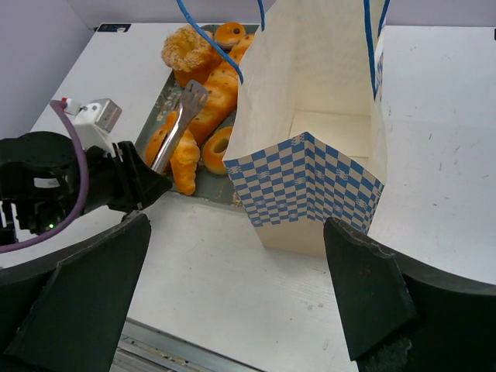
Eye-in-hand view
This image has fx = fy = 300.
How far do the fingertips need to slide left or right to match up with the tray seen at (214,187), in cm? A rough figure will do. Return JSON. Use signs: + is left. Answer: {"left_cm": 6}
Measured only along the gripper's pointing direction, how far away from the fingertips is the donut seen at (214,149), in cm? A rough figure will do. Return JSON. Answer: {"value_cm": 33}
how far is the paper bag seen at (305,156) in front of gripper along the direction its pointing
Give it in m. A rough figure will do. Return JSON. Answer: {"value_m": 0.12}
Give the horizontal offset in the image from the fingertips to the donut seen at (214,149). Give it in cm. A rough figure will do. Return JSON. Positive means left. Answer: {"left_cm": 6}
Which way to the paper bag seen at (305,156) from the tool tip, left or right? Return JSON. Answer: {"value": "right"}
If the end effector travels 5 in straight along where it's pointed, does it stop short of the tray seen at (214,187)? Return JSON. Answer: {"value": true}
